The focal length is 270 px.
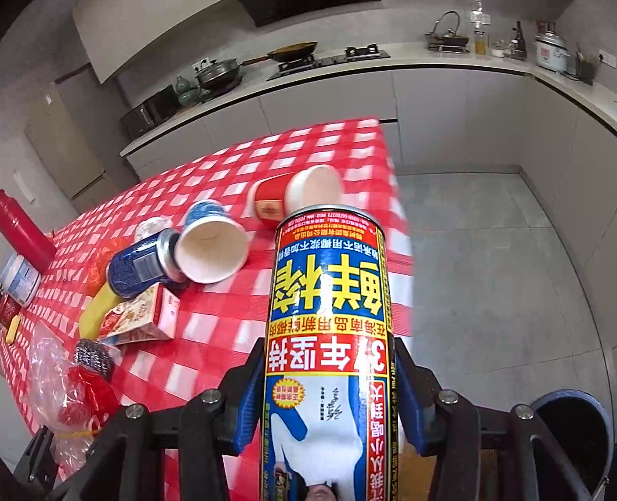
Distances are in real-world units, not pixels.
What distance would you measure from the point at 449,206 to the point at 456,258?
38.6 centimetres

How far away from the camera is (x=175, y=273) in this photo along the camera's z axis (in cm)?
25.8

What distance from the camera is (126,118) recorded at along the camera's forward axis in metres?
1.679

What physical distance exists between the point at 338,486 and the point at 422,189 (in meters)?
1.724

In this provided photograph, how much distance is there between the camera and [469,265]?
1.130 meters

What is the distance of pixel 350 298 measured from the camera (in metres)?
0.091

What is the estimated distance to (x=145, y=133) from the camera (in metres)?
1.785

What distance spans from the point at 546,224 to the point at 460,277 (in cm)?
73.1

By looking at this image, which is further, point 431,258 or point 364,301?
point 431,258

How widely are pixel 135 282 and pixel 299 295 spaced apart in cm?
25.4

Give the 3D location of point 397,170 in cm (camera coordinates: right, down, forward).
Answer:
(58.1, -54.2, 167.3)

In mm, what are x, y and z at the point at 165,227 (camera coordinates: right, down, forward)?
(-202, -36, 345)

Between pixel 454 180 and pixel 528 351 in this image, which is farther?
pixel 454 180

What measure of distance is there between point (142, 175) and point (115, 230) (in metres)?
1.871

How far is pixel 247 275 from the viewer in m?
0.263

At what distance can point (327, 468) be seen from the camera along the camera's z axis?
6.0cm

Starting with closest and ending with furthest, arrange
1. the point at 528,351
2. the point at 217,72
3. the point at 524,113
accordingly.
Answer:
1. the point at 528,351
2. the point at 524,113
3. the point at 217,72

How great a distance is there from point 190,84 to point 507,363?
2.670 m

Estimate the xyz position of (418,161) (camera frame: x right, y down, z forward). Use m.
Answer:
(0.695, -0.587, 1.586)

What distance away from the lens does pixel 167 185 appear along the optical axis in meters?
0.525

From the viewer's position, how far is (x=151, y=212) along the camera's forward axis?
0.459 m

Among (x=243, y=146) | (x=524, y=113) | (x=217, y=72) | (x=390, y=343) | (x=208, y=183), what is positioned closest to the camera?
(x=390, y=343)
